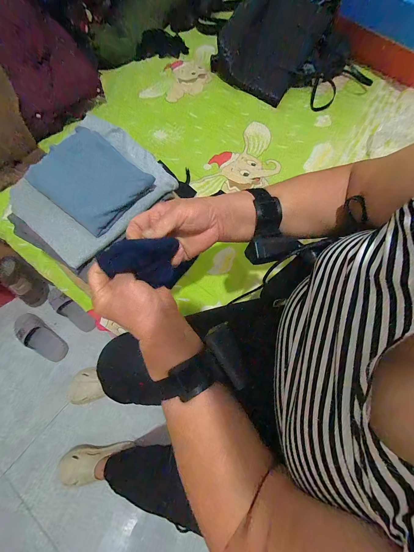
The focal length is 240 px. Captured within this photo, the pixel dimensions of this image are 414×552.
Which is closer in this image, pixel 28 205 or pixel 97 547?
pixel 28 205

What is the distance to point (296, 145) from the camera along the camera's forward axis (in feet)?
2.34

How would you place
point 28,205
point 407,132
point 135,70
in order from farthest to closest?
point 135,70, point 407,132, point 28,205

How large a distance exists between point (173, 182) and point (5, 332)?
1.15 metres

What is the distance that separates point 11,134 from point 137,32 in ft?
2.14

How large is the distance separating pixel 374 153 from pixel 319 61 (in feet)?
1.31

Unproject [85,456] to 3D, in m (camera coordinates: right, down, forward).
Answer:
(-0.405, 0.600, 0.793)

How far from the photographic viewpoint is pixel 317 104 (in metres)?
0.82

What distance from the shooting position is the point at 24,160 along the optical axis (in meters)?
0.71

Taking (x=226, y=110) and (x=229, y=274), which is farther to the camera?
(x=226, y=110)

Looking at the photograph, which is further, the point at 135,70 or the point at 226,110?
the point at 135,70

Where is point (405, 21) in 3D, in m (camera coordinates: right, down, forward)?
(0.565, -0.726, 0.681)

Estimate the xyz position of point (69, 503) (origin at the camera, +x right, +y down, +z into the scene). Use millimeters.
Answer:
(-497, 819, 862)

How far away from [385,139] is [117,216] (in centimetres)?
77.3

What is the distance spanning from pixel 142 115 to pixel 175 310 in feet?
2.49

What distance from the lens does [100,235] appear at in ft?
1.43

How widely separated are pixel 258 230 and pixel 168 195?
10.25 inches

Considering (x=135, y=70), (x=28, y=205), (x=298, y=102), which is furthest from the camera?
(x=135, y=70)

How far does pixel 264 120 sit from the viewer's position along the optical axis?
0.74 meters

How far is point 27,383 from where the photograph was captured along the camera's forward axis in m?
1.05

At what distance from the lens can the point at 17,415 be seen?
95.9cm

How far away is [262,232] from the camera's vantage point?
324 millimetres

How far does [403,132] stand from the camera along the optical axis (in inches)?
27.29
